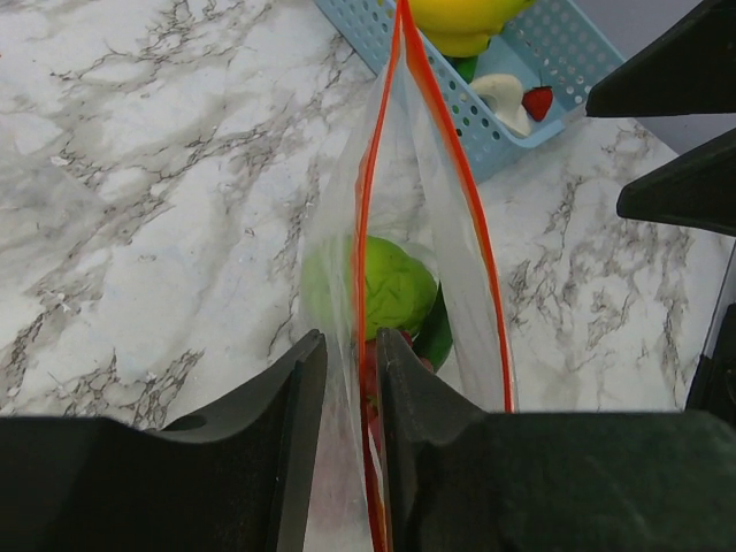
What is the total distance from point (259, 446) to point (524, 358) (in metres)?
0.37

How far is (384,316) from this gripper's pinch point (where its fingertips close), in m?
0.11

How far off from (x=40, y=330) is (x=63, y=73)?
219mm

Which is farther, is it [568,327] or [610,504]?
[568,327]

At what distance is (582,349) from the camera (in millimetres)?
422

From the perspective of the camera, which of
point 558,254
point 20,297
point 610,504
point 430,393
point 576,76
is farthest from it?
point 576,76

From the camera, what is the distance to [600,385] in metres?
0.41

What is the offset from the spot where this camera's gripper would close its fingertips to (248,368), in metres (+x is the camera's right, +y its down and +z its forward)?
(-0.083, 0.045, 0.180)

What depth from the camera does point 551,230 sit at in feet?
1.52

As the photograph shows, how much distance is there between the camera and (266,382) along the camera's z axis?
0.10 meters

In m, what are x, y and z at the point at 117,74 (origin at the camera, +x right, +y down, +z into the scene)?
(-0.218, -0.178, 0.382)

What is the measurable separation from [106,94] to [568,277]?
1.479 feet

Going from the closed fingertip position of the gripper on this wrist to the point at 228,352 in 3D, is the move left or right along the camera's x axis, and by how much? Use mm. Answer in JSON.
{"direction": "left", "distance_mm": 98}

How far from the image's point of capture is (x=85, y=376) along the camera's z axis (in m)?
0.30

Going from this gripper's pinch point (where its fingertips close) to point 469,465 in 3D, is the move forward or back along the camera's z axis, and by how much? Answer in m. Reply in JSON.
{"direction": "back", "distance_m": 0.111}

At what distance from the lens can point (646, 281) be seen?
47.8cm

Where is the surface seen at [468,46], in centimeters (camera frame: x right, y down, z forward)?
(9.7, -23.7, 45.1)

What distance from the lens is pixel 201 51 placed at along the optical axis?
0.42 metres

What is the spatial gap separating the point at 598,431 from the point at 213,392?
319 mm

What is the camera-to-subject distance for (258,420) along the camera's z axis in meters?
0.07

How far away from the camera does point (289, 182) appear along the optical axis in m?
0.39

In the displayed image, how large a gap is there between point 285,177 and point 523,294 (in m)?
0.24

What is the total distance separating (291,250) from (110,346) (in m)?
0.15

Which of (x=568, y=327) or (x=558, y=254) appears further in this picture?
(x=558, y=254)

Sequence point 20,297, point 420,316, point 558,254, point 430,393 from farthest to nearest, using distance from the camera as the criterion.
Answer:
1. point 558,254
2. point 20,297
3. point 420,316
4. point 430,393

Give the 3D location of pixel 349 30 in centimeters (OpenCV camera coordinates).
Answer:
(-2.4, -25.8, 45.9)

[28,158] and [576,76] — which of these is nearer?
[28,158]
